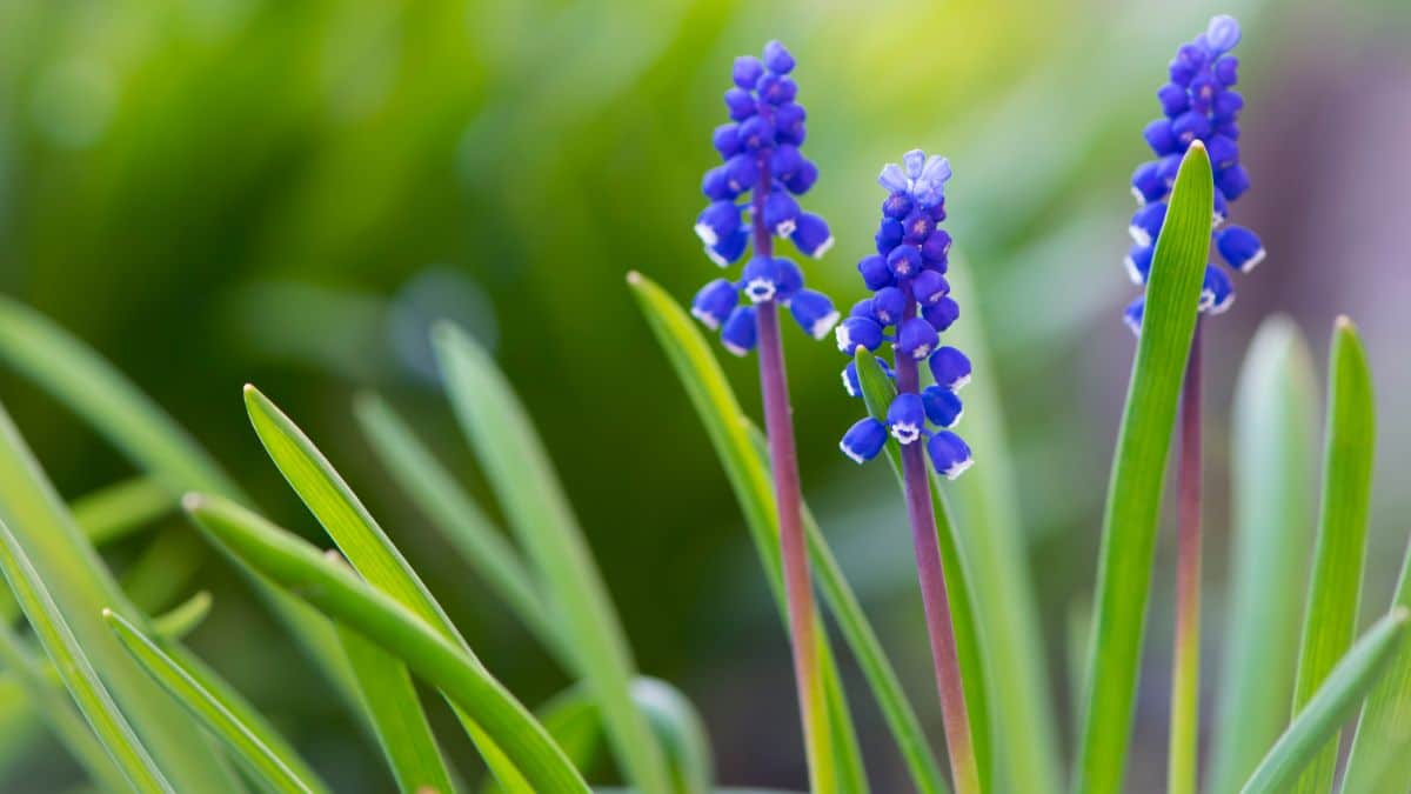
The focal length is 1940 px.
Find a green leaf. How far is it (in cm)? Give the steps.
Location: (1264, 548)
Edge pixels: (1235, 789), (1282, 315)
Size in the image = sqrt((1282 - 1235)^2 + (789 - 315)^2) = 476 px
Actual size: about 8.3 cm
Distance = focal length * actual size / size in the image = 1940 * 8.3 / 476 = 33.8 cm
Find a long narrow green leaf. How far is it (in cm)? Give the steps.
Location: (1336, 533)
Edge pixels: (1311, 792), (1349, 321)
Size in the image = sqrt((1349 - 1311)^2 + (792 - 321)^2) = 473 px
Actual size: about 6.6 cm
Distance = focal length * actual size / size in the image = 1940 * 6.6 / 473 = 27.1 cm
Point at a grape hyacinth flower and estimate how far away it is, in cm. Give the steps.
Location: (760, 301)
Edge pixels: (748, 58), (810, 787)
Size in the image = sqrt((810 - 748)^2 + (787 - 58)^2) = 732 px
Actual size: about 9.7 cm
Distance = focal length * actual size / size in the image = 1940 * 9.7 / 732 = 25.7 cm
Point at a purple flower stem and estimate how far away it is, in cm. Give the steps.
Location: (790, 500)
Edge pixels: (762, 155), (818, 788)
Size in the image = sqrt((818 - 762)^2 + (788 - 155)^2) = 635 px
Actual size: about 8.4 cm
Distance = focal length * actual size / size in the image = 1940 * 8.4 / 635 = 25.7 cm
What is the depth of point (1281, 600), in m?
0.333
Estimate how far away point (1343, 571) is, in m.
0.273
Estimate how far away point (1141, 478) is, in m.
0.269
